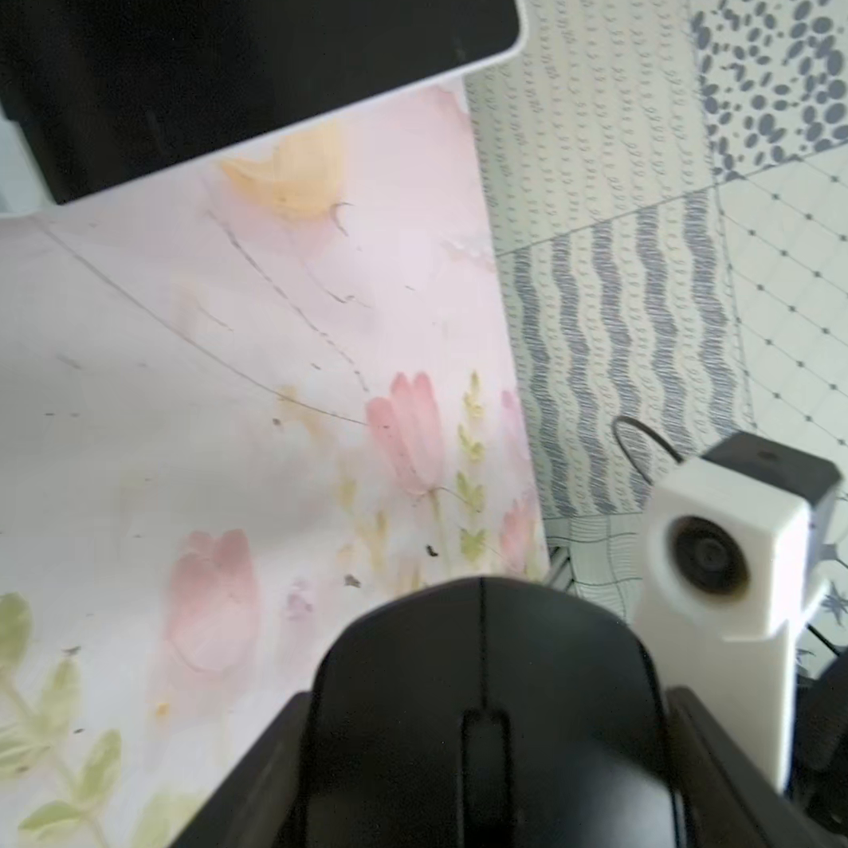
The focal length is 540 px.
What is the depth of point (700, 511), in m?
0.13
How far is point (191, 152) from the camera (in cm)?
22.0
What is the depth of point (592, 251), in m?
0.70
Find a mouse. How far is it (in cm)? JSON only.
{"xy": [430, 809], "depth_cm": 7.2}
